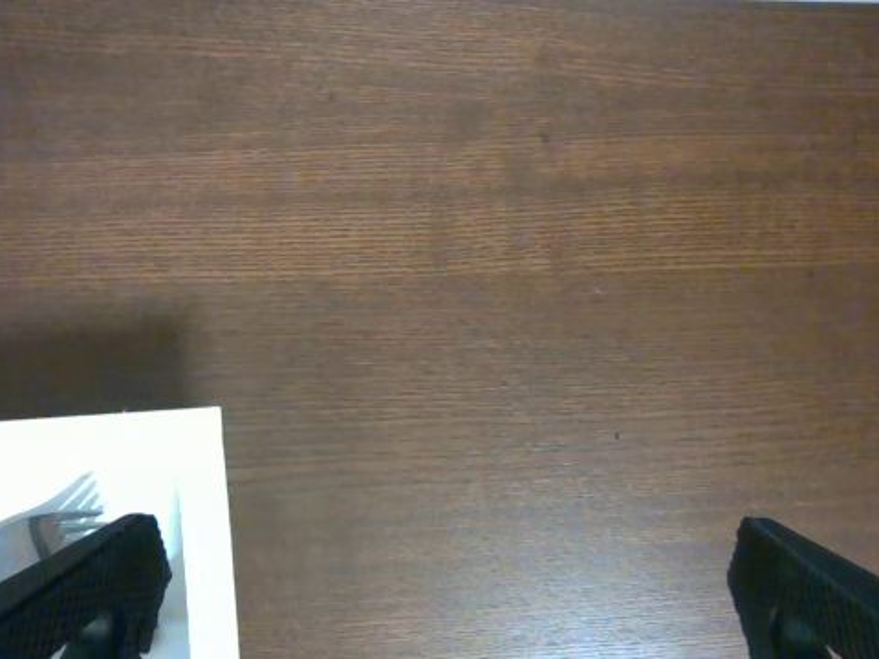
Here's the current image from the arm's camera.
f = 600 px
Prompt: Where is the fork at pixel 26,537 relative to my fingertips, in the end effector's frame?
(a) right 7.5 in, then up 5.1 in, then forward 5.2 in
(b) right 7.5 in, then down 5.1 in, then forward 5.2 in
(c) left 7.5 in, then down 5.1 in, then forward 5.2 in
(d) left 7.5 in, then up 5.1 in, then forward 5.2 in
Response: c

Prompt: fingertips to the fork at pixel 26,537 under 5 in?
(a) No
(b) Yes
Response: a

